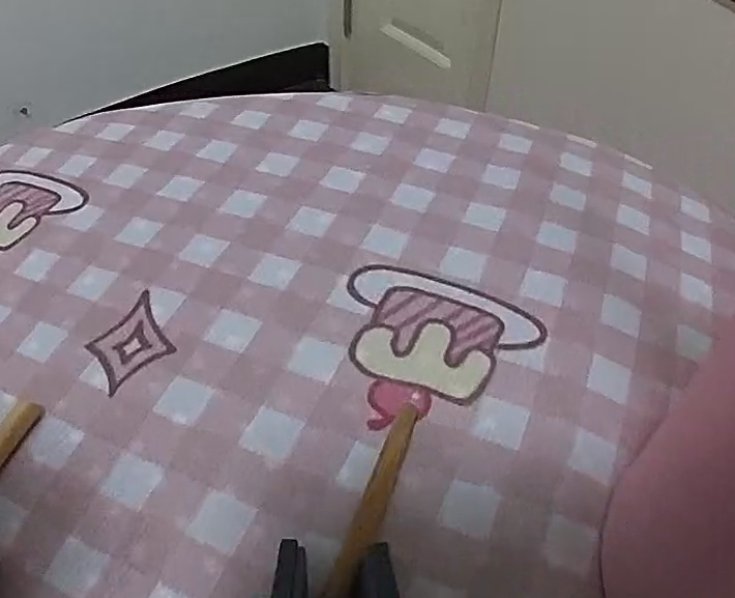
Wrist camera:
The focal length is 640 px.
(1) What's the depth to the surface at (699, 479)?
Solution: About 3.6 inches.
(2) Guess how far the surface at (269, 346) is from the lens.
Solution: Looks like 6.3 inches.
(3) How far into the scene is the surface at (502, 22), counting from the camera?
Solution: 17.5 inches, roughly.
